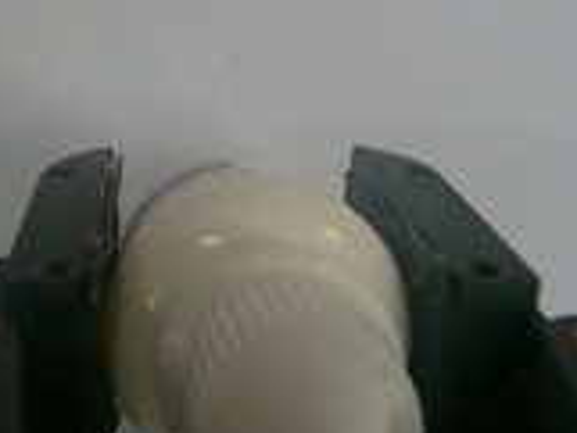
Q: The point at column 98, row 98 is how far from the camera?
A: Roughly 13.8 cm
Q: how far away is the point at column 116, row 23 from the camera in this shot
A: Roughly 13.7 cm
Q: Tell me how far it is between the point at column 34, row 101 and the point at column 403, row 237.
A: Roughly 7.9 cm
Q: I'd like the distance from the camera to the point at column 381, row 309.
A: Roughly 7.9 cm
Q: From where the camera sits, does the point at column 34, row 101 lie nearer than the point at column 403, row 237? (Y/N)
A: N
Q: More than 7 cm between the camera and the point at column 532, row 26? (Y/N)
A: Y
